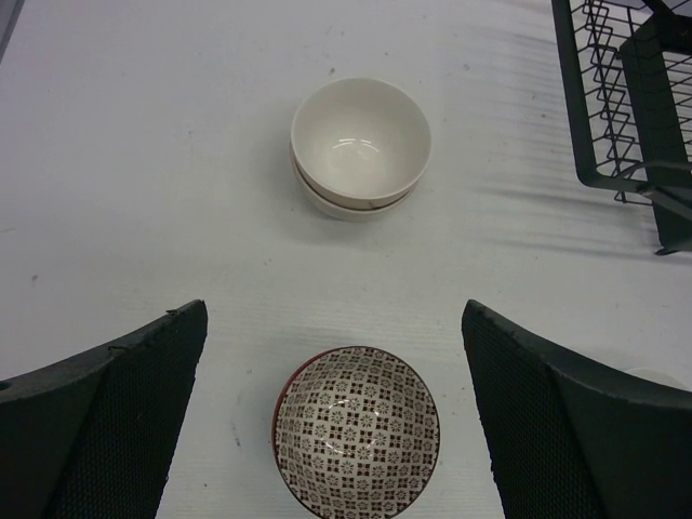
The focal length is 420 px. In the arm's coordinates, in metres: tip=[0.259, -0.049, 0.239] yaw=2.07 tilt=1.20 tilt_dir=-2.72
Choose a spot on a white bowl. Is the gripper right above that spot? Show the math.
White bowl: pixel (361, 141)
Where the gripper would land: (297, 374)
Error right in the image ≈ 0.056 m
Error up in the image ≈ 0.224 m
Image right, in the arm's axes = (cos(yaw), sin(yaw)) = (cos(2.07), sin(2.07)) = (-0.479, 0.878)
Image up, in the arm's axes = (-sin(yaw), cos(yaw)) = (-0.878, -0.479)
Move = error right × image right + error up × image up = 0.056 × (-0.479, 0.878) + 0.224 × (-0.878, -0.479) = (-0.223, -0.058) m
Target = tip + move = (0.259, -0.049) + (-0.223, -0.058) = (0.036, -0.107) m
Distance to move = √((-0.223)² + (-0.058)²) = 0.230 m
Lined up (within 0.02 m)? 0.230 ≥ 0.02, so no
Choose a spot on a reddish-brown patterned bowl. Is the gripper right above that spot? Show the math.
Reddish-brown patterned bowl: pixel (357, 424)
Where the gripper would land: (297, 374)
Error right in the image ≈ 0.053 m
Error up in the image ≈ -0.034 m
Image right, in the arm's axes = (cos(yaw), sin(yaw)) = (cos(2.07), sin(2.07)) = (-0.479, 0.878)
Image up, in the arm's axes = (-sin(yaw), cos(yaw)) = (-0.878, -0.479)
Move = error right × image right + error up × image up = 0.053 × (-0.479, 0.878) + (-0.034) × (-0.878, -0.479) = (0.004, 0.063) m
Target = tip + move = (0.259, -0.049) + (0.004, 0.063) = (0.263, 0.014) m
Distance to move = √(0.004² + 0.063²) = 0.063 m
Lined up (within 0.02 m)? 0.063 ≥ 0.02, so no
